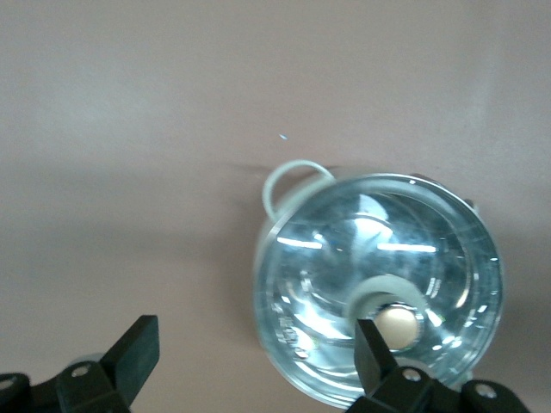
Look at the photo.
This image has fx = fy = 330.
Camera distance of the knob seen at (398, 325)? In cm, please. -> ~26.3 cm.
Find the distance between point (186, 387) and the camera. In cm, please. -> ~48.4 cm.
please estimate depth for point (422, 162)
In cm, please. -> ~43.3 cm.
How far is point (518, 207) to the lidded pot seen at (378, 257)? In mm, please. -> ~203 mm.
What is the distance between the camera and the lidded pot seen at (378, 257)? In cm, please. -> ~42.7 cm.
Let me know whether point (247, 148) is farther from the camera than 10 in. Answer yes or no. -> Yes.
